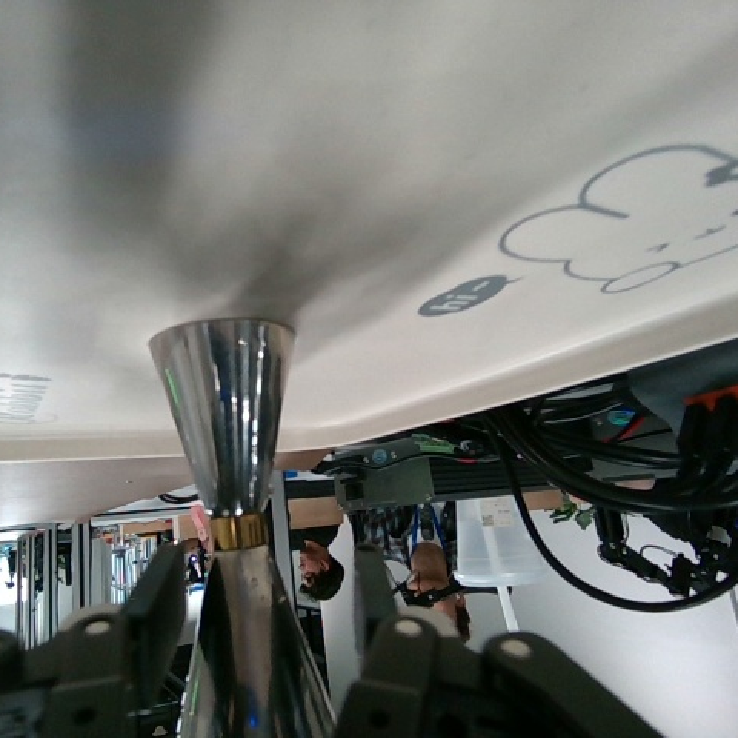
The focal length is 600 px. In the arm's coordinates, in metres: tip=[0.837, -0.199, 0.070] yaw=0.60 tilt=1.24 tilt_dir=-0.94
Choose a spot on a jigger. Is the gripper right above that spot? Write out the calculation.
Jigger: pixel (254, 680)
Spot straight below the gripper: (259, 520)
Error right in the picture ≈ -0.001 m
Error up in the picture ≈ 0.030 m (as if seen from straight overhead; perspective puts the point's pixel below the landing spot)
Picture right, in the arm's axes = (cos(yaw), sin(yaw)) = (cos(0.60), sin(0.60)) = (0.825, 0.565)
Picture up, in the arm's axes = (-sin(yaw), cos(yaw)) = (-0.565, 0.825)
Move = error right · picture right + error up · picture up = -0.001 · (0.825, 0.565) + 0.030 · (-0.565, 0.825) = (-0.018, 0.024) m
Goal = tip + move = (0.837, -0.199) + (-0.018, 0.024) = (0.819, -0.175) m
Distance to move = √((-0.018)² + 0.024²) = 0.030 m
Lined up (within 0.02 m)? 0.030 ≥ 0.02, so no
